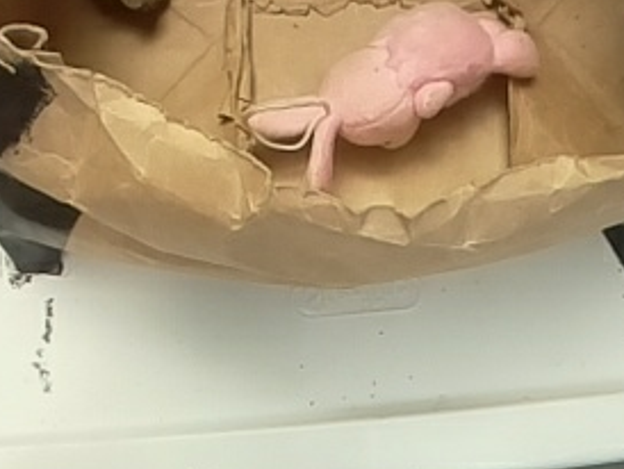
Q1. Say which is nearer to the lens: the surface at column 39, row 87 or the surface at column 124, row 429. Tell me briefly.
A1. The surface at column 39, row 87, I think.

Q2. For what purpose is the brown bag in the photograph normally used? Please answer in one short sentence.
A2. It is normally used for holding and carrying items.

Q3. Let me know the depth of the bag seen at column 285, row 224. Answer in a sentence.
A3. It's 16.4 centimeters away.

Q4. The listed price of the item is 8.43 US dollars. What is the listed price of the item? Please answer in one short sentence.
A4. The listed price of the item is 8.43 US dollars.

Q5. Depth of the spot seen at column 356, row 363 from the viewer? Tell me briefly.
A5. Looks like 28.6 centimeters.

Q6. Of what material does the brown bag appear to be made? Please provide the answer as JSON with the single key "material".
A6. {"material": "paper"}

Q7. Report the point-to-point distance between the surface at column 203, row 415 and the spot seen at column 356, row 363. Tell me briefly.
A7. Roughly 6.2 centimeters in a straight line.

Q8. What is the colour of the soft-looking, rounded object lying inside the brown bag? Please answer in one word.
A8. Pink

